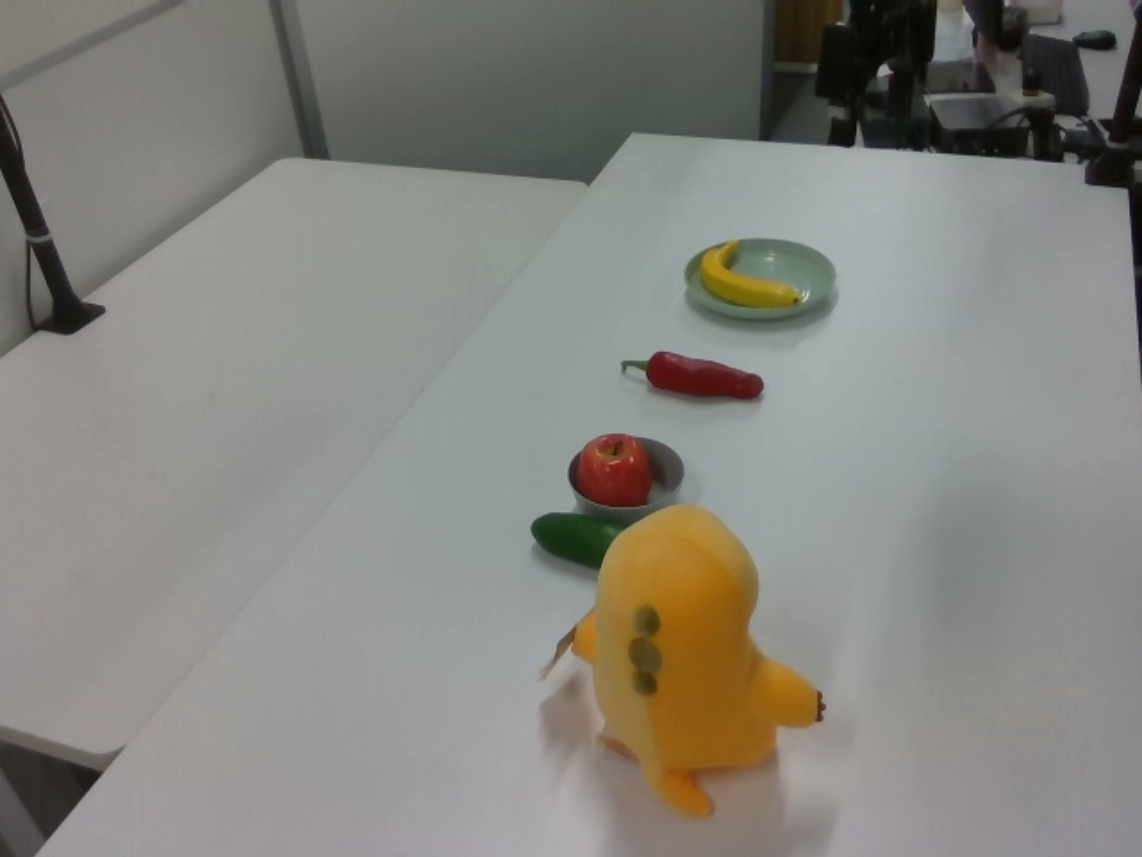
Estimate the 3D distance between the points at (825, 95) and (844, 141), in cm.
4.9
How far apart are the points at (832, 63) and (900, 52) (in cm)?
9.0
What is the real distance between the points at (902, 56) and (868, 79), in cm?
6.9
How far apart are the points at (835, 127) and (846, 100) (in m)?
0.025
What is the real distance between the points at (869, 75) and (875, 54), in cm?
1.7
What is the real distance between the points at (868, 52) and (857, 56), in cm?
1.3
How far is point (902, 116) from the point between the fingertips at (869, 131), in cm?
4.4
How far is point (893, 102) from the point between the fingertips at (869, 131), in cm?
4.6
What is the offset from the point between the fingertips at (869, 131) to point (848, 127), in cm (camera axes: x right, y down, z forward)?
-3.0, 0.9, -4.3
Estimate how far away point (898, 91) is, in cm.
97.9
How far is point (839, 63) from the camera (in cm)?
88.0
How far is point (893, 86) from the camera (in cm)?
98.1
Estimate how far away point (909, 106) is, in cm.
97.9
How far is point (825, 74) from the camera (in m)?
0.896
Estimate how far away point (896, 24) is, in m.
0.913
